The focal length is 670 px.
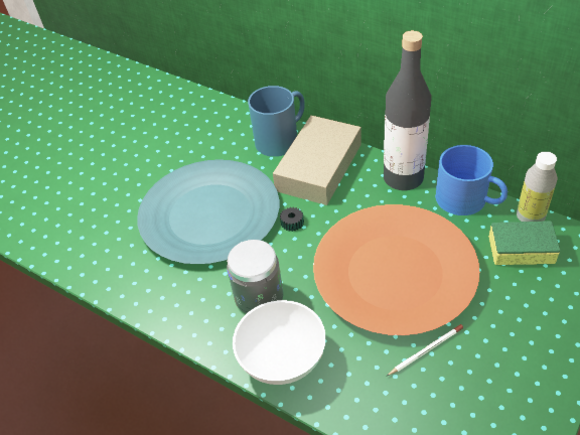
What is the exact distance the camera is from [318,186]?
1187 mm

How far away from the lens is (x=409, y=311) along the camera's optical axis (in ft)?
3.412

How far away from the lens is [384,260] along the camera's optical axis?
111.5cm

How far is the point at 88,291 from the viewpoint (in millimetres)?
1128

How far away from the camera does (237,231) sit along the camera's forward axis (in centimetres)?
118.6

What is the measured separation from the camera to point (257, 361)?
100.2cm

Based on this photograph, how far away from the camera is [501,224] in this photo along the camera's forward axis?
110.6 centimetres

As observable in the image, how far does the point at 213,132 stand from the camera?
137.9 cm

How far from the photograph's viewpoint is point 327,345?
1.018 m

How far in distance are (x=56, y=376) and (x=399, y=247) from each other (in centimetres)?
137.0

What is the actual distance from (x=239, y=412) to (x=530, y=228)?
1.142 meters

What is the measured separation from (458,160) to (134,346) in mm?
1319

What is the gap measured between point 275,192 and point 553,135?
2.171 feet

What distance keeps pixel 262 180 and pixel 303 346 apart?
1.190 feet

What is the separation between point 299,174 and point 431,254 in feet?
0.908

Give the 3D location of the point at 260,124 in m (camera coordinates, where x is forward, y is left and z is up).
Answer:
(1.263, 0.056, 0.175)

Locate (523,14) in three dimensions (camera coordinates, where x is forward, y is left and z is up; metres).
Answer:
(1.306, -0.460, 0.400)

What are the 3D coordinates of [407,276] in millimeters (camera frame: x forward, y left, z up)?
(1088, -193, -97)
